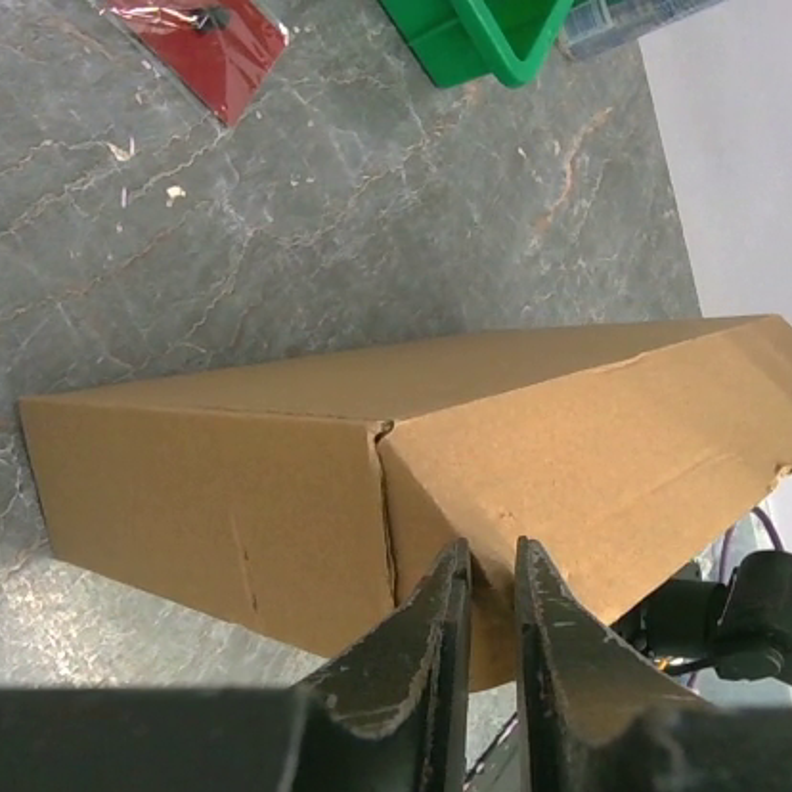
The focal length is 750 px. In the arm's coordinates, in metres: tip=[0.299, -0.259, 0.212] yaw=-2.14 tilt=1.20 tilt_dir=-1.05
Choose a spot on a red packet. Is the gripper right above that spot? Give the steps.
Red packet: pixel (224, 46)
Where the gripper would land: (489, 558)
Offset right in the image ~ 0.046 m (measured parallel to the ground, though from here the point appears left of the landing spot)
Offset up in the image ~ 0.224 m
Image right, in the arm's axes = (cos(yaw), sin(yaw)) = (cos(-2.14), sin(-2.14)) = (-0.539, -0.842)
Image up, in the arm's axes = (-sin(yaw), cos(yaw)) = (0.842, -0.539)
Move = offset right * image right + offset up * image up = 0.046 * (-0.539, -0.842) + 0.224 * (0.842, -0.539) = (0.164, -0.159) m
Target = tip + move = (0.299, -0.259) + (0.164, -0.159) = (0.463, -0.418) m
Distance to move = sqrt(0.164**2 + (-0.159)**2) = 0.228 m
Lined up (within 0.02 m)? 0.228 >= 0.02, so no
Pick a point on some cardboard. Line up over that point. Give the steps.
Cardboard: pixel (280, 498)
Where the gripper would land: (489, 558)
Offset right in the image ~ -0.011 m
Offset up in the image ~ 0.014 m
Image right, in the arm's axes = (cos(yaw), sin(yaw)) = (cos(-2.14), sin(-2.14)) = (-0.539, -0.842)
Image up, in the arm's axes = (-sin(yaw), cos(yaw)) = (0.842, -0.539)
Move = offset right * image right + offset up * image up = -0.011 * (-0.539, -0.842) + 0.014 * (0.842, -0.539) = (0.018, 0.002) m
Target = tip + move = (0.299, -0.259) + (0.018, 0.002) = (0.317, -0.257) m
Distance to move = sqrt(0.018**2 + 0.002**2) = 0.018 m
Lined up already (within 0.02 m)? 0.018 < 0.02, so yes
